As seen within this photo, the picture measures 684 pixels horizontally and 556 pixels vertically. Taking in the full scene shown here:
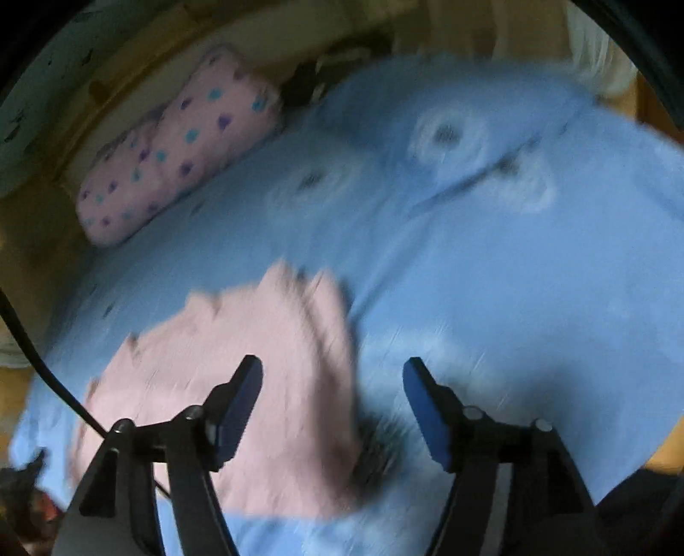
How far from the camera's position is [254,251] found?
35.1 centimetres

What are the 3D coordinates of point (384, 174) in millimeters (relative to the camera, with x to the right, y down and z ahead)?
(74, -164, 334)

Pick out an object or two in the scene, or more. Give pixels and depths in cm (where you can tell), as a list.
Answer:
- bedspread (513, 278): 18.2 cm
- black cable (47, 372)

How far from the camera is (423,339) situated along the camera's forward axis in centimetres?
18.6

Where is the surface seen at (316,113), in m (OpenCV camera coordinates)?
(-0.043, -0.521, 0.635)

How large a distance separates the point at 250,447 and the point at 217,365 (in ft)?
0.310

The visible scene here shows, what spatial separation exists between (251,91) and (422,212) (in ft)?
2.069

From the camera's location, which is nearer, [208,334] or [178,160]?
[208,334]

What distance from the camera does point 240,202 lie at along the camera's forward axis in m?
0.485

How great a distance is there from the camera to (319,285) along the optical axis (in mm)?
247

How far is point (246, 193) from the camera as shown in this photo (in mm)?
497

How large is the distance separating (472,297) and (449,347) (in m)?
0.048

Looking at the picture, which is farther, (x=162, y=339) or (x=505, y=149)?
(x=162, y=339)

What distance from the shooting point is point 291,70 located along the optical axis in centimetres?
90.0

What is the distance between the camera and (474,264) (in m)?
0.205

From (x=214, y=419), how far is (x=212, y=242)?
1.373 ft

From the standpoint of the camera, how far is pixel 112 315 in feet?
1.517

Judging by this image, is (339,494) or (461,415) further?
(339,494)
